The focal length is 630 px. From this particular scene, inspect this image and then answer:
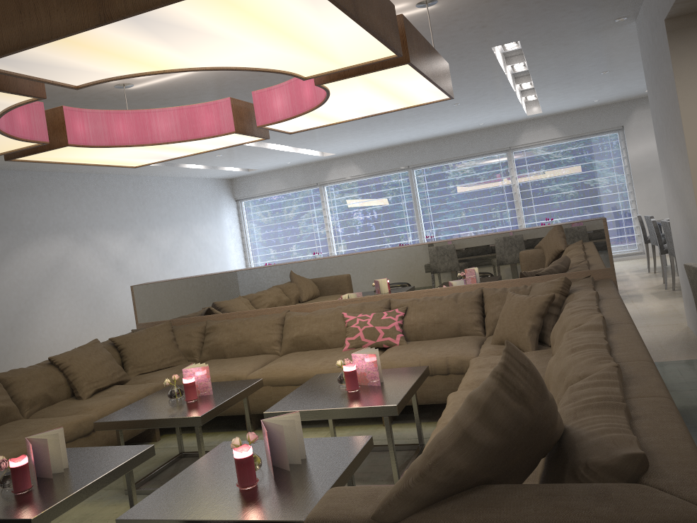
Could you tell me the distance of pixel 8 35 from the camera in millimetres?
1861

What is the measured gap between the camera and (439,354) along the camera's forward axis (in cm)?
368

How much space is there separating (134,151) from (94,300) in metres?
5.02

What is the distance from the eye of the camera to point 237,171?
1107 centimetres

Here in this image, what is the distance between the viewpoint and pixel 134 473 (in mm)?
3733

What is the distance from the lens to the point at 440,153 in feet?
35.3

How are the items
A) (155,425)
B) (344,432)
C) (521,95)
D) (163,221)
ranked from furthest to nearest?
1. (163,221)
2. (521,95)
3. (344,432)
4. (155,425)

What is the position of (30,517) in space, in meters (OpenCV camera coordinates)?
(-1.07, 0.86, 2.18)

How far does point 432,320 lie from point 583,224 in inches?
46.1

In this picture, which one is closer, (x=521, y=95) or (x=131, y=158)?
(x=131, y=158)

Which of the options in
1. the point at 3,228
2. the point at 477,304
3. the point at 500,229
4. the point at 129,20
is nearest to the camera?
the point at 129,20

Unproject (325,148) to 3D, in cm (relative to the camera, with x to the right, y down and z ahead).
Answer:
(-36, -179, 987)

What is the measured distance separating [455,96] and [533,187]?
3.96 metres

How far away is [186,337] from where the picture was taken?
482cm

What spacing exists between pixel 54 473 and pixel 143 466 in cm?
128

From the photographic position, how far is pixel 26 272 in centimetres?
745

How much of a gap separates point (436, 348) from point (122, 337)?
7.68ft

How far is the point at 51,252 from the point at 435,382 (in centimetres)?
598

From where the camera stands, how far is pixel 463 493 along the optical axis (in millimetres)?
1338

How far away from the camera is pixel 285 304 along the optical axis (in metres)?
4.86

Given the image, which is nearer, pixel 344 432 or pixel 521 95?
pixel 344 432

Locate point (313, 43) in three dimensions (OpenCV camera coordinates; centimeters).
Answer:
(-13, -81, 227)
